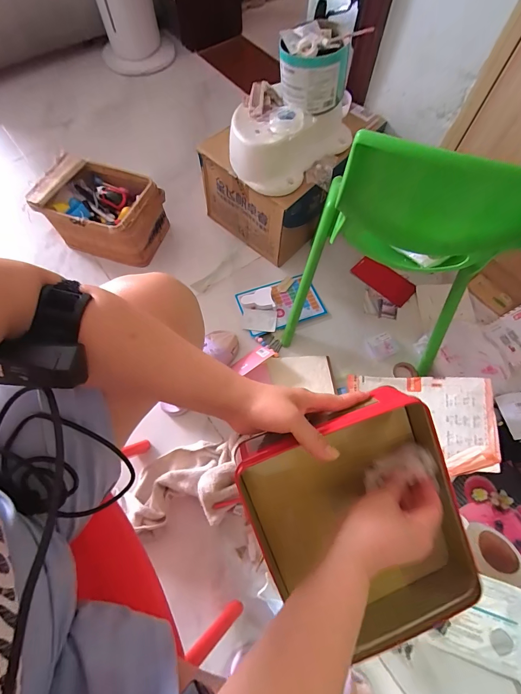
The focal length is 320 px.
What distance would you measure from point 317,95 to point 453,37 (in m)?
0.303

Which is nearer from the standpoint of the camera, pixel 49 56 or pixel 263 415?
pixel 263 415

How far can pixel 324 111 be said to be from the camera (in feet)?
2.331

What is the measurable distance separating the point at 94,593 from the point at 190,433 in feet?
1.213

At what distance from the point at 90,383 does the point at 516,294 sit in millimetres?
972

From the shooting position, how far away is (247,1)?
137.9cm

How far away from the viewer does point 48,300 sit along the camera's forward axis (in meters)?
0.253

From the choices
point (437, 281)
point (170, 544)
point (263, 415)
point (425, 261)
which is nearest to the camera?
point (263, 415)

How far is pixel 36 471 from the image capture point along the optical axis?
0.992 feet

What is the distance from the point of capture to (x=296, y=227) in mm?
811

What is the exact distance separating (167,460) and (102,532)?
0.287 metres

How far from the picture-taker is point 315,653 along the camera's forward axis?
0.227 m

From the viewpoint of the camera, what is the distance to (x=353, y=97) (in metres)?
0.807

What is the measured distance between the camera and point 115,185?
0.867 m

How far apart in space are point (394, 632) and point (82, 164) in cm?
110.2

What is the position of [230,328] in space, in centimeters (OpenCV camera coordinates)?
(-7.6, -4.6, 81.6)

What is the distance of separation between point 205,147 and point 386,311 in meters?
0.624

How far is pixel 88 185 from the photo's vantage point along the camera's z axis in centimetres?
88.8

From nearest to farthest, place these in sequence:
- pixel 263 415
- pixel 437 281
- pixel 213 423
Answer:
pixel 263 415 < pixel 213 423 < pixel 437 281

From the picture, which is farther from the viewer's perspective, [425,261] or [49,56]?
[49,56]

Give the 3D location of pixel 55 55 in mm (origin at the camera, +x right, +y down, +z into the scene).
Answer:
(-861, -1225, 1354)

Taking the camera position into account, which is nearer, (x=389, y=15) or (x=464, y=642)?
(x=464, y=642)

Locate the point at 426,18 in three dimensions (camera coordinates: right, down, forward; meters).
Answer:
(0.332, -0.657, 0.646)
